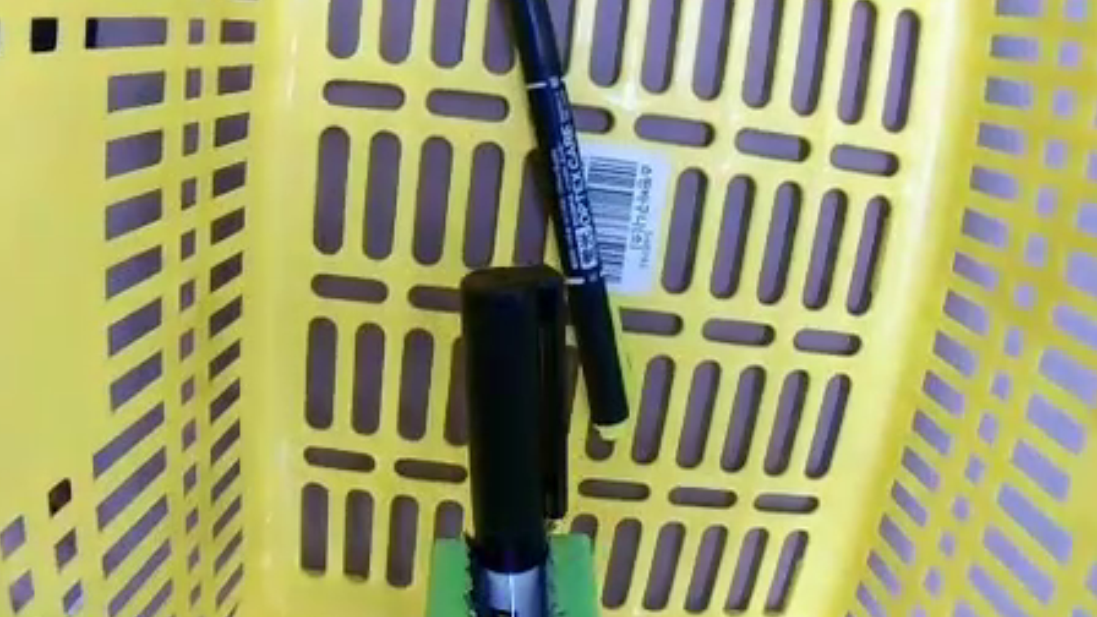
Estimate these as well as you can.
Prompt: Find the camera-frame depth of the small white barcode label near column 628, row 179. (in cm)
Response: It's about 23.1 cm away.

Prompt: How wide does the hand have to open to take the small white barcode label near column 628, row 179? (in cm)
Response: I'd say 1.9 cm.

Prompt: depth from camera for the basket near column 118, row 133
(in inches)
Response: Its depth is about 6.1 in.

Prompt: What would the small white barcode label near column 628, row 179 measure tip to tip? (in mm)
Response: 40 mm.

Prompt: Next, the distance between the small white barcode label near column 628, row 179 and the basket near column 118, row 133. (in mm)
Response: Looks like 132 mm.

